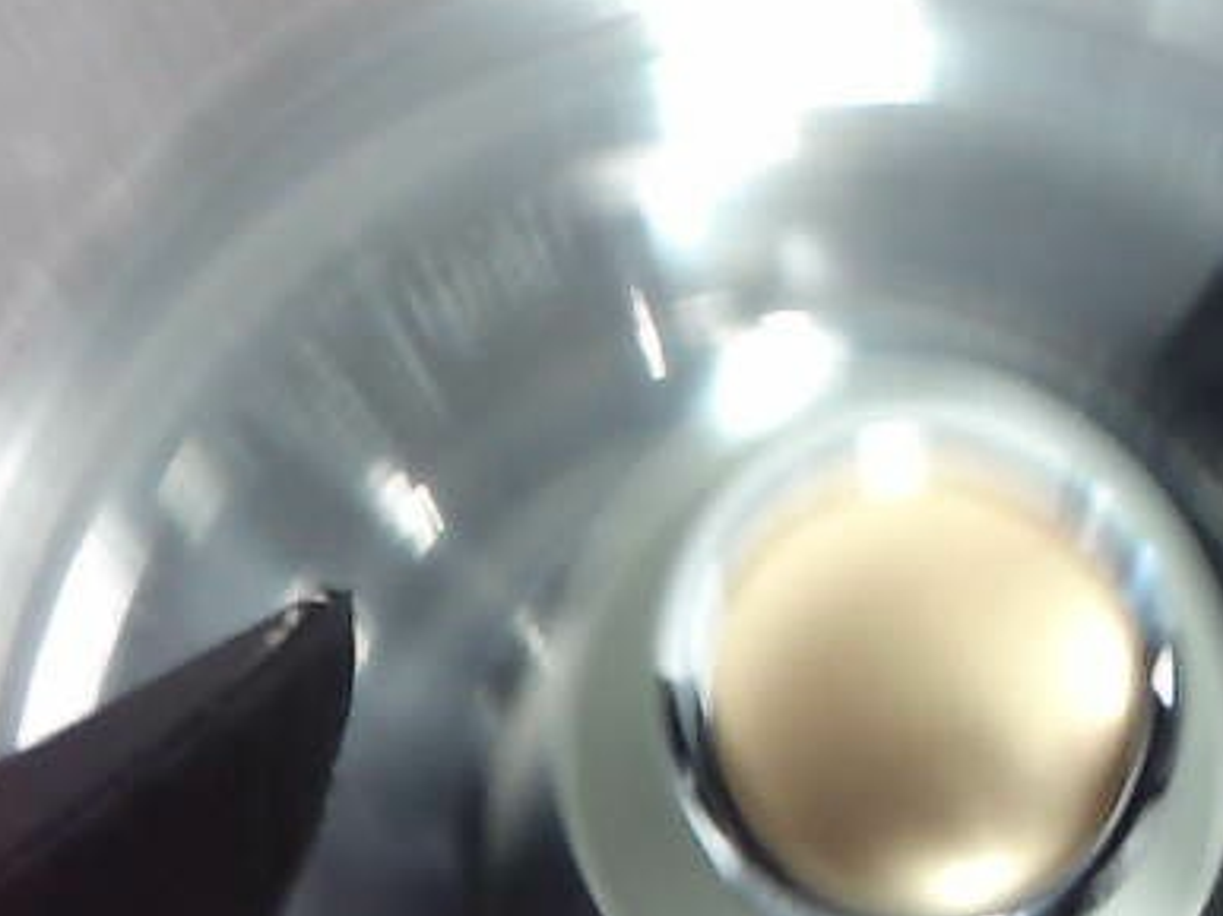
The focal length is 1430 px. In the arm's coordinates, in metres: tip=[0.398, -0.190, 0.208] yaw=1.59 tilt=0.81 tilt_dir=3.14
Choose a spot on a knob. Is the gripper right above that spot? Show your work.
Knob: pixel (926, 692)
Spot straight below the gripper: (814, 628)
Error right in the picture ≈ 0.010 m
Error up in the picture ≈ -0.005 m
Picture right, in the arm's axes = (cos(yaw), sin(yaw)) = (cos(1.59), sin(1.59)) = (-0.019, 1.000)
Picture up, in the arm's axes = (-sin(yaw), cos(yaw)) = (-1.000, -0.019)
Move = error right × picture right + error up × picture up = 0.010 × (-0.019, 1.000) + (-0.005) × (-1.000, -0.019) = (0.005, 0.010) m
New position = tip + move = (0.398, -0.190) + (0.005, 0.010) = (0.403, -0.180) m
Distance to move = √(0.005² + 0.010²) = 0.011 m
Lined up (within 0.02 m)? 0.011 < 0.02, so yes
